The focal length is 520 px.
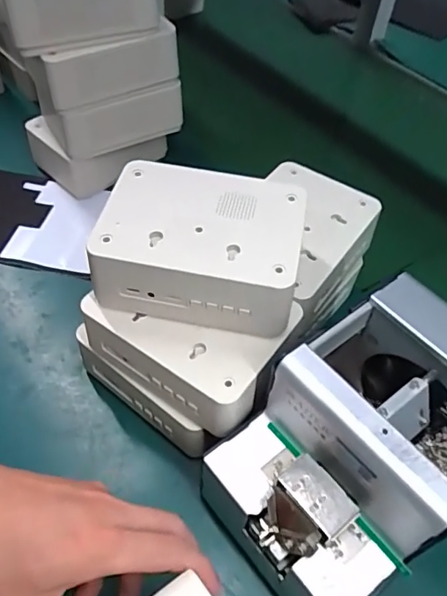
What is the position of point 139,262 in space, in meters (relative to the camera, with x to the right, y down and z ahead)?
(-0.053, -0.022, 0.328)

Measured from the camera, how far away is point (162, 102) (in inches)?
22.14

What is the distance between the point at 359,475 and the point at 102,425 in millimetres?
230

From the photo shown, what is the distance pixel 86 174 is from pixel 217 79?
12.13 inches

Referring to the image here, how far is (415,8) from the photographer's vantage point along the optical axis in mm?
1085

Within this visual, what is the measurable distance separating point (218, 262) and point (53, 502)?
171mm

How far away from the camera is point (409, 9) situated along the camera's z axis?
1.081m

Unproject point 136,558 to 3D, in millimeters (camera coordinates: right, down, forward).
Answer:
(-48, 144, 285)

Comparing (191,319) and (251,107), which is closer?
(191,319)

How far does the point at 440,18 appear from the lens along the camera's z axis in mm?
1095

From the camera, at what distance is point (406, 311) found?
0.345 m

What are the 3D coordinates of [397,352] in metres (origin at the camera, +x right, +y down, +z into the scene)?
(0.117, 0.037, 0.353)

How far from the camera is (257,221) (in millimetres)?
361

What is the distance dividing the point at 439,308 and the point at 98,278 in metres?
0.229

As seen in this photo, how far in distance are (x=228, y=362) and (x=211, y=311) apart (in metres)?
0.037

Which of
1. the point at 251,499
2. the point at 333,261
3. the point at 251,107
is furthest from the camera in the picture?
the point at 251,107

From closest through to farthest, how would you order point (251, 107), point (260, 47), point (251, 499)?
point (251, 499), point (251, 107), point (260, 47)

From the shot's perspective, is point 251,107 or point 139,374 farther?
point 251,107

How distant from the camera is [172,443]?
1.391 ft

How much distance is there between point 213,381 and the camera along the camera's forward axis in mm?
342

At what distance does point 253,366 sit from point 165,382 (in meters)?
0.065

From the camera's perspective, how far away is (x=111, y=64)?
1.653 ft

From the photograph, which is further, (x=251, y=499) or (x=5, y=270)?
(x=5, y=270)
